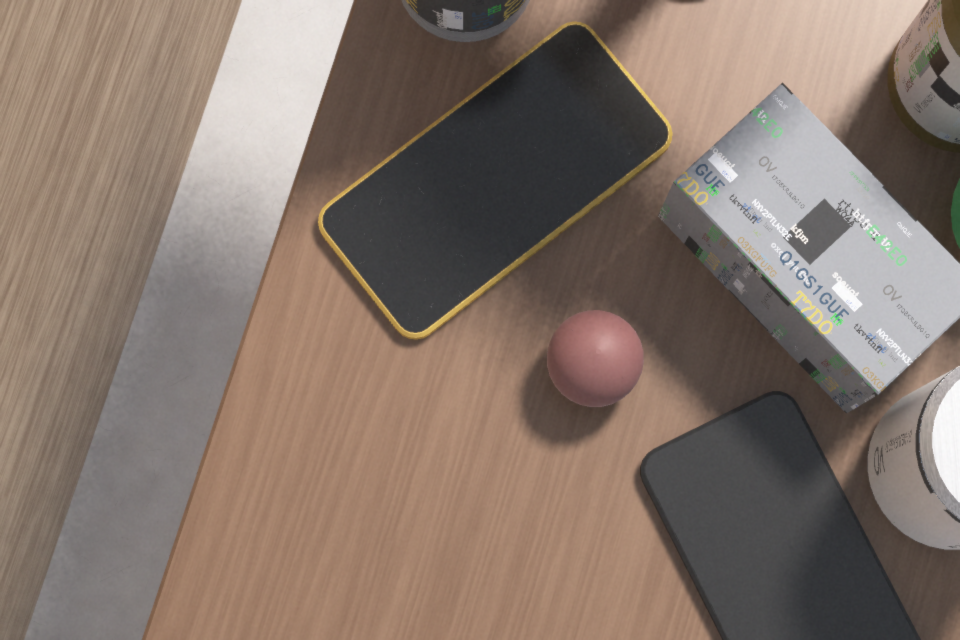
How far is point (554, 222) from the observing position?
88.4 centimetres

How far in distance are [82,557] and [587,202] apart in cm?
98.9

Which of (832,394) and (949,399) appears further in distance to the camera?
(832,394)

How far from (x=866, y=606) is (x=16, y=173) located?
686mm

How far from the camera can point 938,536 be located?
0.826m

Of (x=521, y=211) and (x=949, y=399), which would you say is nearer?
(x=949, y=399)

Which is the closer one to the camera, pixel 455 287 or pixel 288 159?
pixel 455 287

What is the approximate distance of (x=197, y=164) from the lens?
71.13 inches

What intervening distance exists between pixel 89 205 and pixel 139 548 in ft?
1.249

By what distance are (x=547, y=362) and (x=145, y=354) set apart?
979mm

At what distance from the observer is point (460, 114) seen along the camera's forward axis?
0.892 meters

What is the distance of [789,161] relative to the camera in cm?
82.6

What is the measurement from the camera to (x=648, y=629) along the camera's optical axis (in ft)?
2.832

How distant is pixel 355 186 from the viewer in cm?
88.6

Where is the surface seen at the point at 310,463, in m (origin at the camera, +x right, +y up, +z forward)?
(-0.076, -0.064, 0.874)

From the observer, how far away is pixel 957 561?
2.851 feet

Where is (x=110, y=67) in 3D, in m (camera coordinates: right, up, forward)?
(-0.274, 0.188, 1.447)
